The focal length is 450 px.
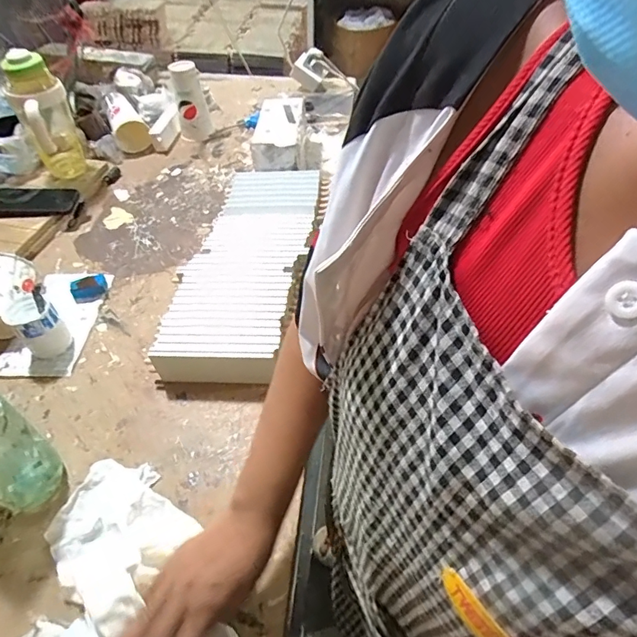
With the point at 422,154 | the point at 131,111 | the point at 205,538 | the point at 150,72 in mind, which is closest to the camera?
the point at 422,154

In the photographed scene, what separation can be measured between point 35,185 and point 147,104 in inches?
16.41

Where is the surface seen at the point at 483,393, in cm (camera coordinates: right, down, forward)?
(7.4, 3.4, 20.1)

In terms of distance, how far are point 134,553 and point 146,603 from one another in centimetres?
10.1

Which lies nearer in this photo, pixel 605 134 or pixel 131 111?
pixel 605 134

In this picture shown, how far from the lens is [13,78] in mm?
955

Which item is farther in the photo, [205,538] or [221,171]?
[221,171]

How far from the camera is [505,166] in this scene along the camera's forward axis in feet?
0.646

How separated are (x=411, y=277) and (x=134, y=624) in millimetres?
373

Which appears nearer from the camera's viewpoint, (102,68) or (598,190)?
(598,190)

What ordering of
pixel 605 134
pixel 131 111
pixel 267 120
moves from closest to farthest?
pixel 605 134 < pixel 267 120 < pixel 131 111

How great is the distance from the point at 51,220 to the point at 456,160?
3.250 ft

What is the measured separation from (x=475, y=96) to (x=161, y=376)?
57.8 cm

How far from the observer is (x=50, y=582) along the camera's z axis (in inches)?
19.94

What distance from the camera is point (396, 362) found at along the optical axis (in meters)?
0.245

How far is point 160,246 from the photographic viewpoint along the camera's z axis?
0.928 meters

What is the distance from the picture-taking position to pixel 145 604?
1.310 feet

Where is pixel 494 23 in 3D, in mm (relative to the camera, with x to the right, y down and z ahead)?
(81, -136, 209)

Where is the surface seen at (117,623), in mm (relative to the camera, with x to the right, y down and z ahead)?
(-173, 262, 389)

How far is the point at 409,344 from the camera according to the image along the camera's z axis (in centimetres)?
23.7

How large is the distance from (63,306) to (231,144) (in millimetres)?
652

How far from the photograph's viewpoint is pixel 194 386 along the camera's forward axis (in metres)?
0.676

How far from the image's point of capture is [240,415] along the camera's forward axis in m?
0.630
